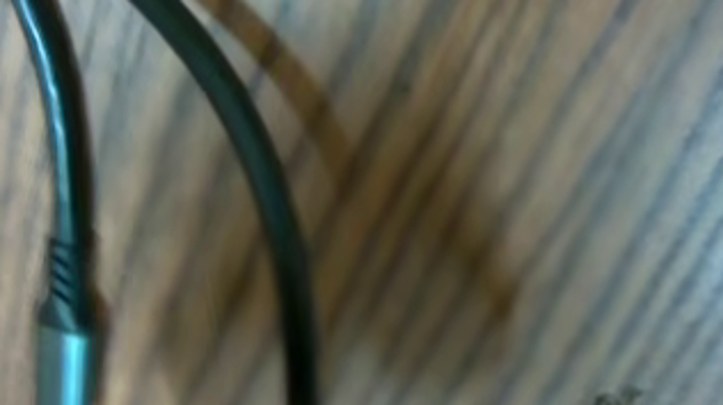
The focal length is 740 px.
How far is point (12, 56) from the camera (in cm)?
11.6
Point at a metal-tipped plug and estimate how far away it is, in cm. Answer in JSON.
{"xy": [69, 312], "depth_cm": 12.7}
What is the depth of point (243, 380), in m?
0.130
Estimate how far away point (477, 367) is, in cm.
12.3
